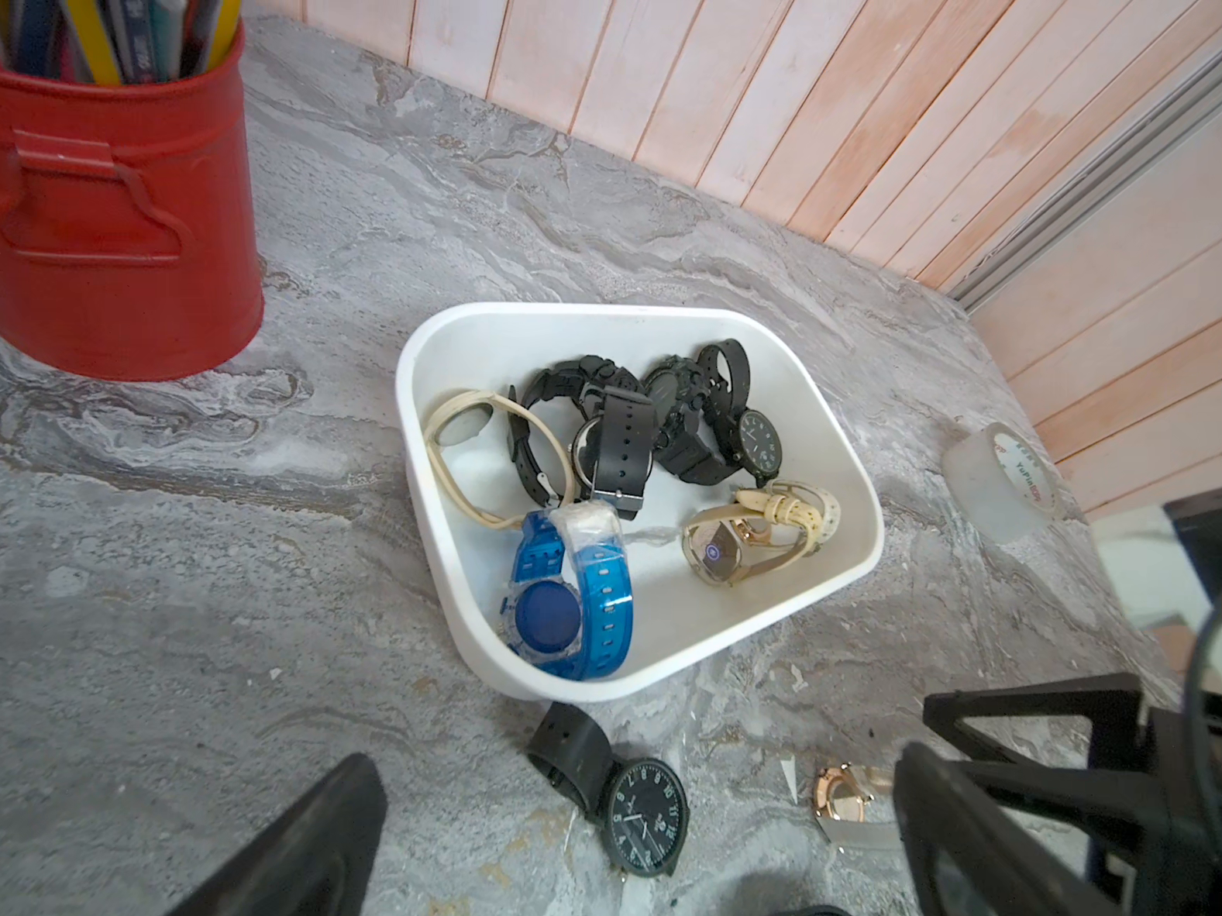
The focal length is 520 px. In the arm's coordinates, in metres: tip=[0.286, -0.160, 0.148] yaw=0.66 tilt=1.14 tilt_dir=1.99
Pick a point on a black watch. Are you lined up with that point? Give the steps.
Black watch: pixel (628, 796)
Spot straight below the gripper: (473, 819)
Offset right in the picture: about 0.060 m
Offset up in the picture: about 0.008 m
Picture right, in the arm's axes = (cos(yaw), sin(yaw)) = (cos(0.66), sin(0.66)) = (0.790, 0.613)
Picture up, in the arm's axes = (-sin(yaw), cos(yaw)) = (-0.613, 0.790)
Move = offset right * picture right + offset up * picture up = 0.060 * (0.790, 0.613) + 0.008 * (-0.613, 0.790) = (0.042, 0.043) m
Goal = tip + move = (0.286, -0.160) + (0.042, 0.043) = (0.328, -0.117) m
Length of the move = sqrt(0.042^2 + 0.043^2) = 0.060 m
Lined up (within 0.02 m)? 0.060 >= 0.02, so no
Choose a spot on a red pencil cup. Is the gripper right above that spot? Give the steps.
Red pencil cup: pixel (80, 188)
Spot straight below the gripper: (473, 819)
Offset right in the picture: about -0.154 m
Offset up in the picture: about 0.134 m
Picture right, in the arm's axes = (cos(yaw), sin(yaw)) = (cos(0.66), sin(0.66)) = (0.790, 0.613)
Picture up, in the arm's axes = (-sin(yaw), cos(yaw)) = (-0.613, 0.790)
Move = offset right * picture right + offset up * picture up = -0.154 * (0.790, 0.613) + 0.134 * (-0.613, 0.790) = (-0.204, 0.011) m
Goal = tip + move = (0.286, -0.160) + (-0.204, 0.011) = (0.082, -0.149) m
Length of the move = sqrt((-0.204)^2 + 0.011^2) = 0.204 m
Lined up (within 0.02 m)? 0.204 >= 0.02, so no
